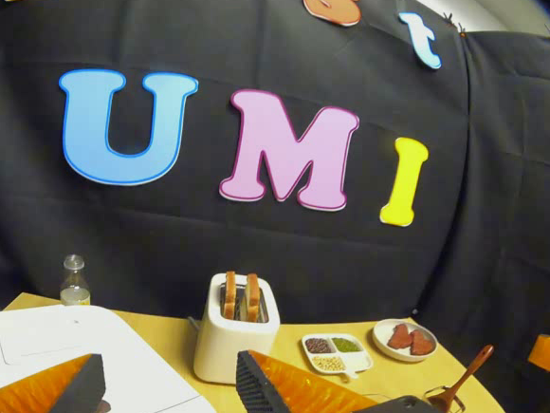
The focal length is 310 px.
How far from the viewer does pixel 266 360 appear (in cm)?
12.5

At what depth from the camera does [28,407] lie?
0.176ft

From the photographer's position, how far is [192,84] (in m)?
0.628

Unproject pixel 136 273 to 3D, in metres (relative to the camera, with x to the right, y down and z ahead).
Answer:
(-0.323, 0.185, 0.648)

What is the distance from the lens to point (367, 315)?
0.942 metres

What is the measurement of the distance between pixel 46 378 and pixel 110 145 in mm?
618

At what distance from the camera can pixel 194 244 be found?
688 millimetres

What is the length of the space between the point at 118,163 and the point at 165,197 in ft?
0.453

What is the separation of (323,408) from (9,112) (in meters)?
0.793

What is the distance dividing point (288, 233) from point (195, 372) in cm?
43.7

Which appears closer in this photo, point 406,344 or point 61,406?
point 61,406

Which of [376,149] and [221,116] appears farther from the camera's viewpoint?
[376,149]

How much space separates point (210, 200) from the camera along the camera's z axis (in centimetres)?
68.5

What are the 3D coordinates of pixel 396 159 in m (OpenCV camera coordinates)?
(0.381, -0.158, 0.862)

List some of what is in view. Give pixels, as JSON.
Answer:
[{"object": "white rice cooker", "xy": [127, 404]}, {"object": "spoon", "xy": [467, 376]}]

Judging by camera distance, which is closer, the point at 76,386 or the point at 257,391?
the point at 76,386

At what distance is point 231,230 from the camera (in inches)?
28.17

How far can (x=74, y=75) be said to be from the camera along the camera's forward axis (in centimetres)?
51.9
